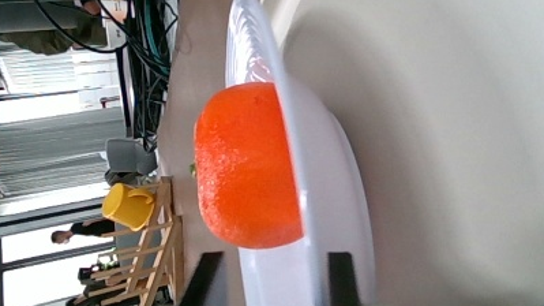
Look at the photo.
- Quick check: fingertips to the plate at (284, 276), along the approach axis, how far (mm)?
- I'd say 131mm.
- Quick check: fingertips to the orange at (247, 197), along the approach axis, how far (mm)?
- I'd say 49mm.
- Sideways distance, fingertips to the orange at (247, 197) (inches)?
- My estimate is 0.5in left.
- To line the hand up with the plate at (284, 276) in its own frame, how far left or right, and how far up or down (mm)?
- Move the gripper 3mm left and 64mm down.
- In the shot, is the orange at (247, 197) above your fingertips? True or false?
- True.
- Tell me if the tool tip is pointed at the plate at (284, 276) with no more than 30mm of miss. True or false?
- False
